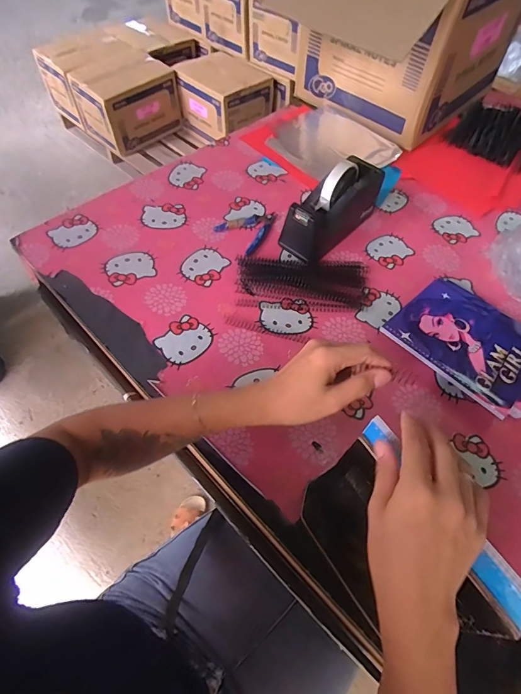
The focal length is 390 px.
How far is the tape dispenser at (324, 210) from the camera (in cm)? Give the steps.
Edge pixels: (286, 250), (379, 168)
Real span across the line of sight ≈ 21.3 cm
Apparent span = √((379 − 286)² + (250 − 168)²) = 124 px
Depth = focal length × real span / apparent span = 390 × 21.3 / 124 = 67.0 cm
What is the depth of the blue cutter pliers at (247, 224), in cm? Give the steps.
Edge pixels: (213, 229), (270, 228)
Real span across the line of sight ≈ 10.1 cm
Apparent span = √((270 − 213)² + (229 − 228)²) = 57 px
Depth = focal length × real span / apparent span = 390 × 10.1 / 57 = 69.1 cm
